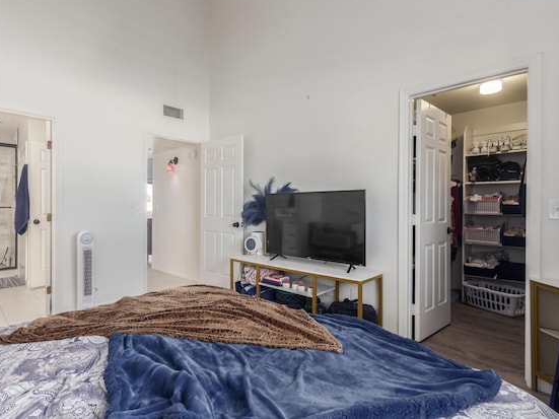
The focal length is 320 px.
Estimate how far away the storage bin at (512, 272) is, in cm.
371.5
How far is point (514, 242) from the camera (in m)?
3.705
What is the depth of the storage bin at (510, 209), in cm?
370.3
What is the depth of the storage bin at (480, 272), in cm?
383.4
